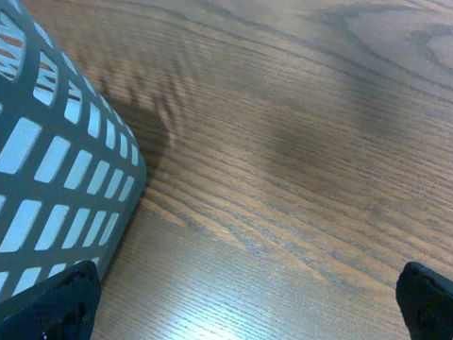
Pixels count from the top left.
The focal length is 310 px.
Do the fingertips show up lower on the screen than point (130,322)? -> No.
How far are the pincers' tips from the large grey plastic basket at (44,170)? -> Around 11.9 centimeters.
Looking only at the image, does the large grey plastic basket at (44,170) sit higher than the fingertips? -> Yes.
